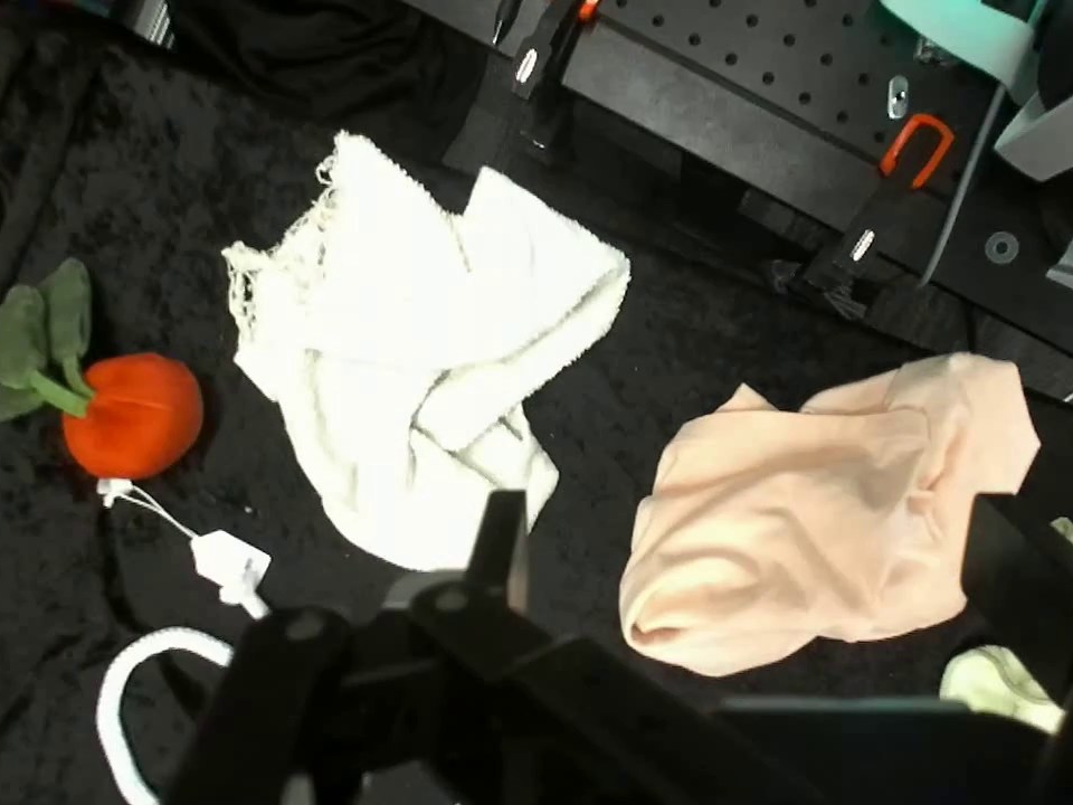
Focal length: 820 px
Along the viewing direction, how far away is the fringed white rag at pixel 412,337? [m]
Somewhere near 0.500 m.
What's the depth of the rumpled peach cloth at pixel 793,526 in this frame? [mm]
It's roughly 462 mm from the lens.
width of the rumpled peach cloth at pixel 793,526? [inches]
Approximately 5.5 in.
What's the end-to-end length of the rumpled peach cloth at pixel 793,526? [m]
Best guess, 0.253 m.
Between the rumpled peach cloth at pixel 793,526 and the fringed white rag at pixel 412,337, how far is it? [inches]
Estimated: 9.9 in.
